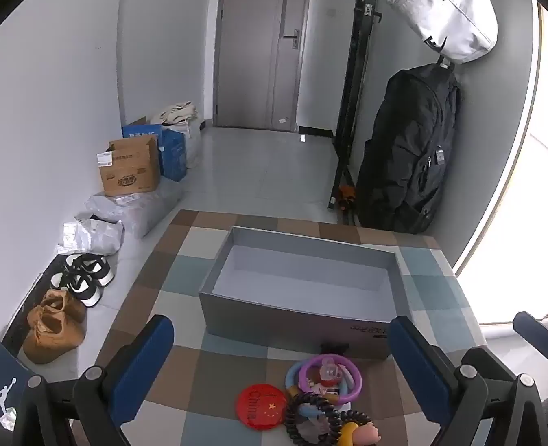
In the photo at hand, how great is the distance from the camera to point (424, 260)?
0.337 m

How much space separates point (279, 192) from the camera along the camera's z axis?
138.7 cm

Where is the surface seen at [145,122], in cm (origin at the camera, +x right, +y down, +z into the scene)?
(-78.5, -63.3, 131.4)

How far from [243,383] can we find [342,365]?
8.9cm

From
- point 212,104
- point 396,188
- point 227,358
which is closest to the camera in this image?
point 227,358

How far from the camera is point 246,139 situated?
2.184 metres

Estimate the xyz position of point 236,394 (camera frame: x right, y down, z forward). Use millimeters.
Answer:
(-33, 143, 174)

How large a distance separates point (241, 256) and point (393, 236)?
0.836ft

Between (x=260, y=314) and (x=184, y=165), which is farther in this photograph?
(x=184, y=165)

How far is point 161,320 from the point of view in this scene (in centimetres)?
8.8

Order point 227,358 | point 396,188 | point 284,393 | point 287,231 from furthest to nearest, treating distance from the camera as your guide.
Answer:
point 396,188, point 287,231, point 227,358, point 284,393

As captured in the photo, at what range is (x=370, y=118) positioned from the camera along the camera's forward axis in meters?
1.154

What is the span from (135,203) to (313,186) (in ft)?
3.223

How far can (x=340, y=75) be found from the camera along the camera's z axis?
2.072 m

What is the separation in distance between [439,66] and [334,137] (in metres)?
2.064

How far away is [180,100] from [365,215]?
179.8cm

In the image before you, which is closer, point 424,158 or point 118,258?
point 424,158

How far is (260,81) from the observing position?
2.204 metres

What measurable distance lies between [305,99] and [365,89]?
1.170 meters

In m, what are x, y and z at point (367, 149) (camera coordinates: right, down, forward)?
(0.261, -0.212, 0.658)

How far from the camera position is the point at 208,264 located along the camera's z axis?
30.2 cm

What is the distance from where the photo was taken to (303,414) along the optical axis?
0.153m

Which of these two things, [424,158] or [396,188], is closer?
[424,158]
